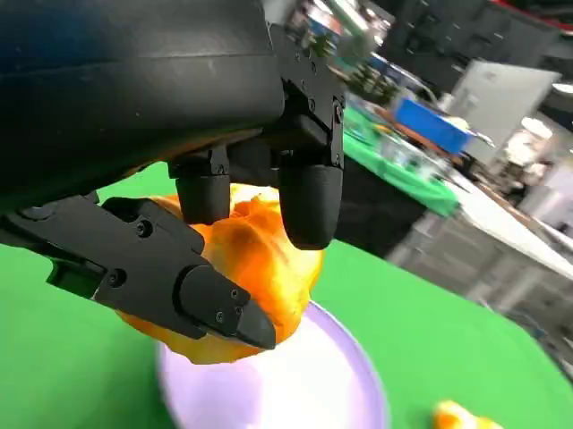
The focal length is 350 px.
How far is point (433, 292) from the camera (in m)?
0.605
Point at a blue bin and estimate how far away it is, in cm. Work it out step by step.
Location: (413, 115)
Opposite edges: (400, 107), (464, 146)
Span in pixels = sqrt((464 - 400)^2 + (146 - 107)^2) = 75 px
Physical span ≈ 22.8 cm
Depth = focal length * physical span / span in pixels = 350 * 22.8 / 75 = 106.4 cm
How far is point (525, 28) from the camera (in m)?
2.016
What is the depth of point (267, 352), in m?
0.314
